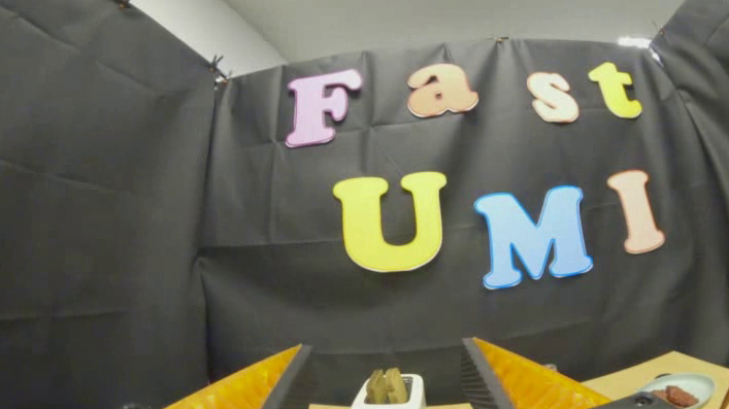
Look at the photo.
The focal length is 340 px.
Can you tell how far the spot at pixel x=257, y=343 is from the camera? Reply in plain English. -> Somewhere near 95.2 centimetres.
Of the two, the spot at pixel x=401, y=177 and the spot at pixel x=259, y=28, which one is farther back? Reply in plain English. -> The spot at pixel x=259, y=28 sits farther back.
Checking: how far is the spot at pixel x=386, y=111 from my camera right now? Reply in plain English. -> That's 108.0 centimetres.
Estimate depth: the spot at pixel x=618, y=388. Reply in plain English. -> Depth: 54.6 centimetres.
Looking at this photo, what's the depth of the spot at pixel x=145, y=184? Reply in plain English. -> I'd say 91.4 centimetres.
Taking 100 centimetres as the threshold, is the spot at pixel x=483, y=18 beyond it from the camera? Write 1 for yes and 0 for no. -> 1
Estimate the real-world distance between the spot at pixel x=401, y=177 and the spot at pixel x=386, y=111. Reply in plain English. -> It's about 28.2 centimetres.
